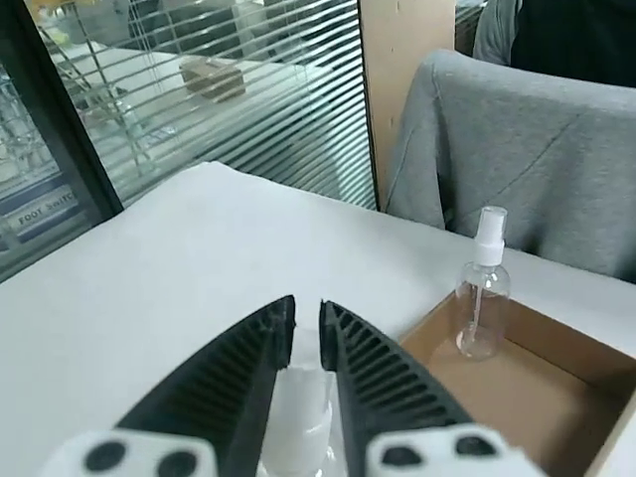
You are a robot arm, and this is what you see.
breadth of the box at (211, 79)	6.6cm
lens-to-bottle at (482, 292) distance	34.3cm
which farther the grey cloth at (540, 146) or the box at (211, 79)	the box
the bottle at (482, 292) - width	3.8cm
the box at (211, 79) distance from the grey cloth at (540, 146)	59.5cm
